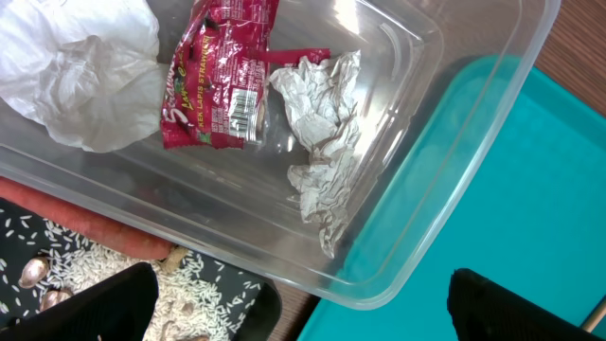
For alignment with the red wrapper located at [213, 114], what lateral step should the arm take, in metres? left 0.059
Should you shift left or right to be lined up with the teal tray located at [523, 233]? right
Estimate the gripper-frame move that brings the fingertips to the white tissue located at [314, 86]. Use metres. right 0.008, then up 0.032, then forward 0.141
How far are the pincers' tips from the carrot located at [112, 233], in metres? Digits only. 0.169
How far must the end effector move forward until its tips are level with the red wrapper located at [213, 114], in metres? Digits only. 0.127
In camera terms, does the TCP go up or down to point at the red wrapper located at [213, 114]? up
